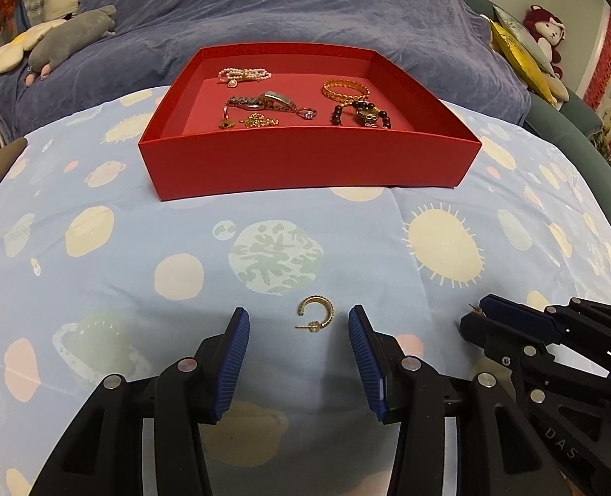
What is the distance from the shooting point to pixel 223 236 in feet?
0.497

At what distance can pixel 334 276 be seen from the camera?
0.477 feet

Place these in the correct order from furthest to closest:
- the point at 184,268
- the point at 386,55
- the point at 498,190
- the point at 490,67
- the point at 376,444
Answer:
the point at 490,67, the point at 386,55, the point at 498,190, the point at 184,268, the point at 376,444

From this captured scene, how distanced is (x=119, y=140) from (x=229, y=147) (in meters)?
0.164

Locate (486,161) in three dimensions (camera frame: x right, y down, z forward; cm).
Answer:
(21.7, -10.3, 24.9)

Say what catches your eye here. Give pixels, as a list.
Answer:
- grey stuffed animal [73, 40]
- red plush monkey [544, 27]
- cream flower-shaped cushion [5, 53]
- slate-blue plush blanket [299, 10]

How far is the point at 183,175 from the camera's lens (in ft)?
0.488

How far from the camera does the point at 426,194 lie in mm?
194

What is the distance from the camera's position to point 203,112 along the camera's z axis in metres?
0.233

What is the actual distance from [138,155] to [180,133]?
0.043m

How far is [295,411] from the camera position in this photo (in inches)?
4.08

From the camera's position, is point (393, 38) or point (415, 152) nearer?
point (415, 152)

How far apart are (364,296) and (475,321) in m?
0.065

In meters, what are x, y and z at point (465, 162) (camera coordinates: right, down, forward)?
(0.128, -0.069, 0.176)

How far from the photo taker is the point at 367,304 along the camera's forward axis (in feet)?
0.452

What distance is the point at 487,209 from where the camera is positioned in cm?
19.8

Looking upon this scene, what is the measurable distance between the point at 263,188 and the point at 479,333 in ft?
0.529

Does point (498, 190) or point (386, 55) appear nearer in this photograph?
point (498, 190)
